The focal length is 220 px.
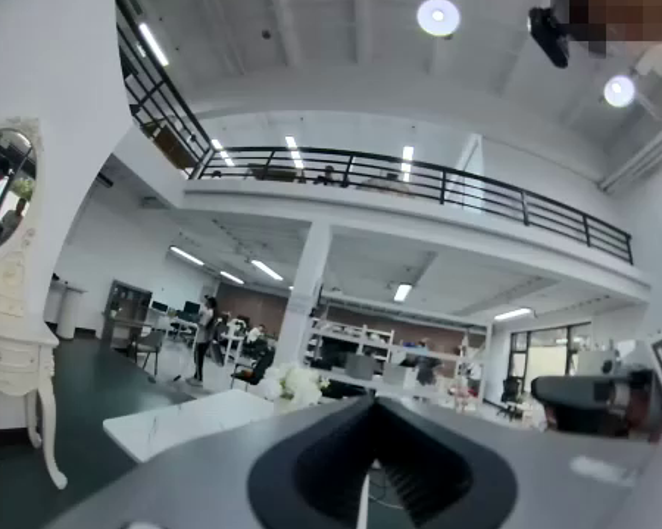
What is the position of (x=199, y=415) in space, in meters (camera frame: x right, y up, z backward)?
(-0.501, -0.521, -0.655)

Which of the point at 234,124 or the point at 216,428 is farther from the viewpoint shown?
the point at 234,124

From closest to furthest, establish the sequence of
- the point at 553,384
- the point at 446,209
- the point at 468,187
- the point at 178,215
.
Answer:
the point at 553,384 < the point at 446,209 < the point at 468,187 < the point at 178,215

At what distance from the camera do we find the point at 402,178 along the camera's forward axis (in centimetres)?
331.3

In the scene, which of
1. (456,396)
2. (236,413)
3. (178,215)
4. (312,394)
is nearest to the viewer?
(312,394)

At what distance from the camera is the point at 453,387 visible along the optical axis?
1985 mm

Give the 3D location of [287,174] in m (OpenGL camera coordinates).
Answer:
(-0.703, 1.437, -3.501)

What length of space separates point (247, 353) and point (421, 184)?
656.0 cm

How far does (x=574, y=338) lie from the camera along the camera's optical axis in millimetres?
3433

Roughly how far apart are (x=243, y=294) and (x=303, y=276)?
5.405m

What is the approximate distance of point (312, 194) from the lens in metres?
2.755

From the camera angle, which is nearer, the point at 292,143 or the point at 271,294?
the point at 292,143

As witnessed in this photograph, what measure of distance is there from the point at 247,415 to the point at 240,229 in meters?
3.871

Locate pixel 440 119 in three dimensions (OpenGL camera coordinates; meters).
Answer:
(1.935, 2.818, -3.568)

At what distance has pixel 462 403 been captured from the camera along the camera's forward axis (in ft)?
5.925

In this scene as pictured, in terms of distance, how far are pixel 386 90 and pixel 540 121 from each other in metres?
2.897

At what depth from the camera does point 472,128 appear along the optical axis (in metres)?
3.433

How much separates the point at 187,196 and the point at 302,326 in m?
2.865

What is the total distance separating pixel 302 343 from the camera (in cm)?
223.8

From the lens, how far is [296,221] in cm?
278.8

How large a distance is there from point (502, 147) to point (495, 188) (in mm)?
1395

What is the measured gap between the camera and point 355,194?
2669 millimetres

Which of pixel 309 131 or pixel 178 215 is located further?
pixel 309 131
